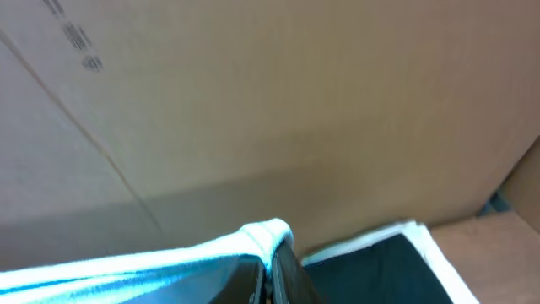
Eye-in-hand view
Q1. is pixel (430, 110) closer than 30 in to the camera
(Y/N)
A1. Y

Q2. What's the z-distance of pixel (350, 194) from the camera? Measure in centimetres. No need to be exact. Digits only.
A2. 48

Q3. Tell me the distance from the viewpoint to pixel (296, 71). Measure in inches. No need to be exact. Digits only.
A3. 11

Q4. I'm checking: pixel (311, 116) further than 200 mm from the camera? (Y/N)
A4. Y

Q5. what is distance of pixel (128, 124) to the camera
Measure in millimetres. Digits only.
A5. 289

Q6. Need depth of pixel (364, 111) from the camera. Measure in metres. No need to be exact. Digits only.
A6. 0.35

